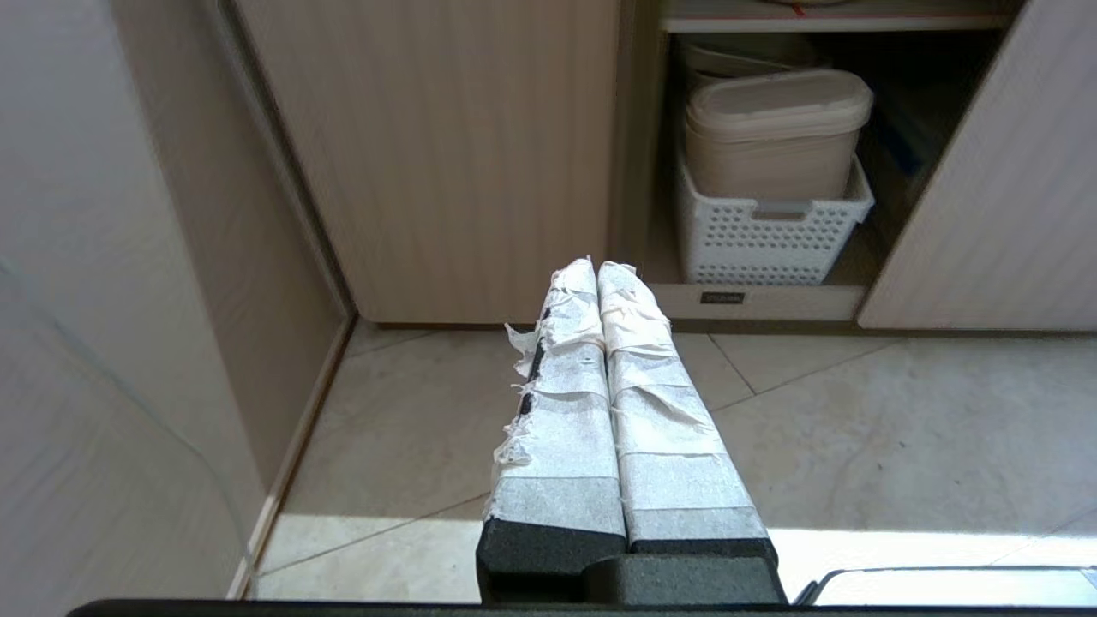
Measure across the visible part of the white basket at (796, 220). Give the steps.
Physical size ≈ 26.2 cm
Edge pixels: (679, 219), (860, 222)
Apparent size = sqrt((860 - 679)^2 + (222 - 219)^2) = 181 px
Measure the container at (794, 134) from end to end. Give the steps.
Physical size ≈ 22.8 cm
Edge pixels: (685, 134), (857, 134)
Apparent size = 857 - 685 = 172 px
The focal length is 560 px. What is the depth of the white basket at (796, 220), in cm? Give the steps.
Depth = focal length * physical size / apparent size = 560 * 26.2 / 181 = 81.1 cm
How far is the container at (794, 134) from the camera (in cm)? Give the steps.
Depth = focal length * physical size / apparent size = 560 * 22.8 / 172 = 74.2 cm
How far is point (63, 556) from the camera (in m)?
0.453
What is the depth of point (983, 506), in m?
0.756
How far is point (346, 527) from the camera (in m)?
0.762
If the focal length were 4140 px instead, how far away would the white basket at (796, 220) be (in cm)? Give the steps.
Depth = focal length * physical size / apparent size = 4140 * 26.2 / 181 = 599.3 cm
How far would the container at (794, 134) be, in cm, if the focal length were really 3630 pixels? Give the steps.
Depth = focal length * physical size / apparent size = 3630 * 22.8 / 172 = 481.2 cm
